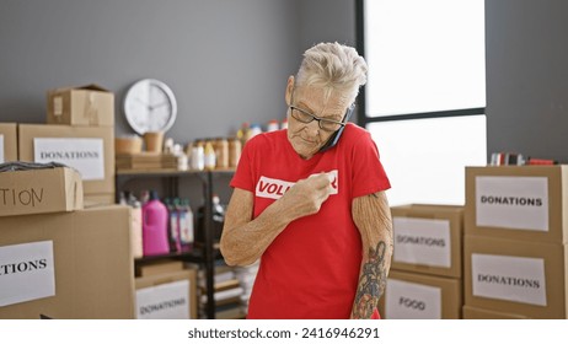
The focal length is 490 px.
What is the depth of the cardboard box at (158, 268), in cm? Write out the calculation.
Edges: (139, 271), (183, 264)
Physical size ≈ 27.9 cm
Size in pixels = √((183 − 139)² + (271 − 264)²) = 45 px
Distance from the camera = focal length × physical size / size in pixels = 490 × 27.9 / 45 = 303.8 cm
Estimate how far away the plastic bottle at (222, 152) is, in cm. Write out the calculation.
Edges: (221, 138), (222, 169)
Physical size ≈ 21.3 cm
Size in pixels = √((222 − 221)² + (169 − 138)²) = 31 px
Distance from the camera = focal length × physical size / size in pixels = 490 × 21.3 / 31 = 336.7 cm
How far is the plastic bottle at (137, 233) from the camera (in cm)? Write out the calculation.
Edges: (136, 200), (138, 258)
Physical size ≈ 34.0 cm
Size in pixels = √((138 − 136)² + (258 − 200)²) = 58 px
Distance from the camera = focal length × physical size / size in pixels = 490 × 34.0 / 58 = 287.2 cm
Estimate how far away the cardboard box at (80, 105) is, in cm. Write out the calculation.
Edges: (46, 103), (114, 106)
Physical size ≈ 36.3 cm
Size in pixels = √((114 − 46)² + (106 − 103)²) = 68 px
Distance from the camera = focal length × physical size / size in pixels = 490 × 36.3 / 68 = 261.6 cm
